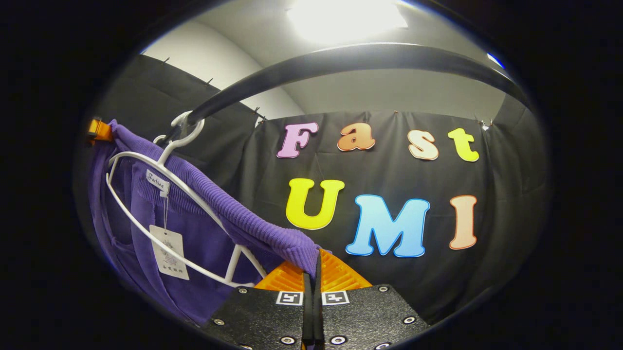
Query: Of the spot at [250, 114] and the spot at [339, 169], which has the smaller depth?
Result: The spot at [339, 169].
Query: What's the distance from my viewpoint to the spot at [306, 168]? Roughly is fine.
Result: 1.02 m.
Query: Is it the spot at [429, 190] or the spot at [286, 216] that's closer to the camera?
Result: The spot at [429, 190].
